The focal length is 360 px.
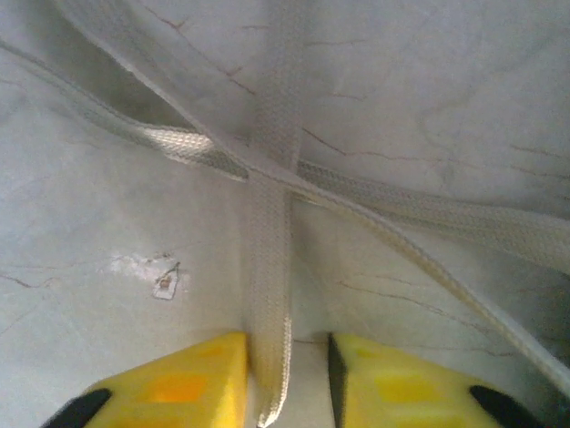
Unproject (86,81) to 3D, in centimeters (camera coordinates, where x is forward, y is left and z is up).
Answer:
(7.9, 4.4, 3.0)

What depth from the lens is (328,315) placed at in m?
0.090

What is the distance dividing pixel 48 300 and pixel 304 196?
2.87 inches

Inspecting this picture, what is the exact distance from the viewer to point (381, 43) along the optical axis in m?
0.074

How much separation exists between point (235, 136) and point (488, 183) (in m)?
0.058

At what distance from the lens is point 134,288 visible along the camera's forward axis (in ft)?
0.299

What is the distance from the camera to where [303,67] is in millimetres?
76

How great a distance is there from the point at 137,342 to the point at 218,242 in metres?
0.038

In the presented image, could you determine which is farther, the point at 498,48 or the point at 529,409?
the point at 529,409

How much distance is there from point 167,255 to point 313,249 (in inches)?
1.42

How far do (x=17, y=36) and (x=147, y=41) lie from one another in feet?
0.095

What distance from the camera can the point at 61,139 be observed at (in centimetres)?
8.3

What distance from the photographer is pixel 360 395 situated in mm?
63

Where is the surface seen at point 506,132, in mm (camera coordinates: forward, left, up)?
(77, -48, 18)

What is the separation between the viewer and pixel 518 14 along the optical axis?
0.072m

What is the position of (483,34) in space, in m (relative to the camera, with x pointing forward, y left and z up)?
(0.073, -0.041, 0.037)

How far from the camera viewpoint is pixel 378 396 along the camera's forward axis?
2.47 inches

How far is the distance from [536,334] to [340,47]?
83mm

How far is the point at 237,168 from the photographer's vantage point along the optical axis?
0.268 ft
